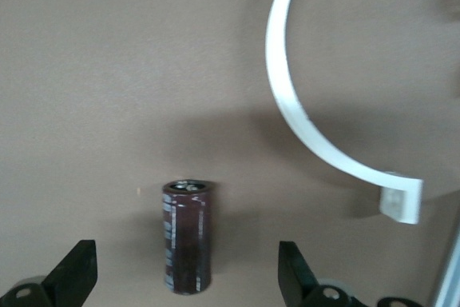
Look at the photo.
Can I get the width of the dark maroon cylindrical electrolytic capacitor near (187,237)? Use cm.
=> 2.8 centimetres
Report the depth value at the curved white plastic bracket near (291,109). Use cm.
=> The depth is 16.5 centimetres.
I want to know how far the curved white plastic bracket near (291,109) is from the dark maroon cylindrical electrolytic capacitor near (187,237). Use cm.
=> It comes to 9.3 centimetres.
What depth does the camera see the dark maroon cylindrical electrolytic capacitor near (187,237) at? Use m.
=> Somewhere near 0.179 metres.
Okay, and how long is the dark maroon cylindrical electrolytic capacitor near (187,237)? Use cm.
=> 6.8 centimetres, roughly.
